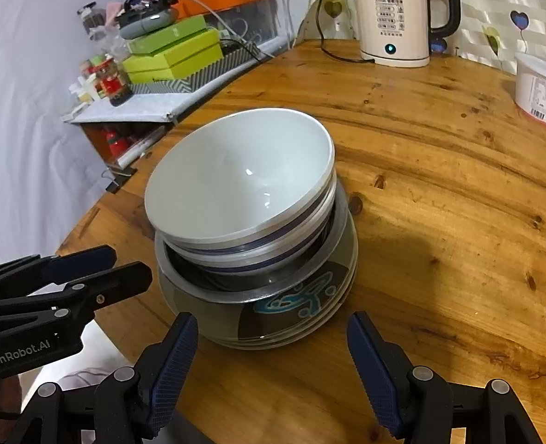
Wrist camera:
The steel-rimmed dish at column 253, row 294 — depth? 0.147 m
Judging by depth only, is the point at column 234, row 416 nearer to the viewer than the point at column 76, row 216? Yes
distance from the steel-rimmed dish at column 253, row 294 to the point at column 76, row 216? 1.189 m
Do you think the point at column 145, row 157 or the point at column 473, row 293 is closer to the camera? The point at column 473, row 293
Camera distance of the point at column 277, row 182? 0.196 m
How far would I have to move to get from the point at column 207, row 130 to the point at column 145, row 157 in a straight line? 0.255 m
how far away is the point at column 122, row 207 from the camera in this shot 0.329 m
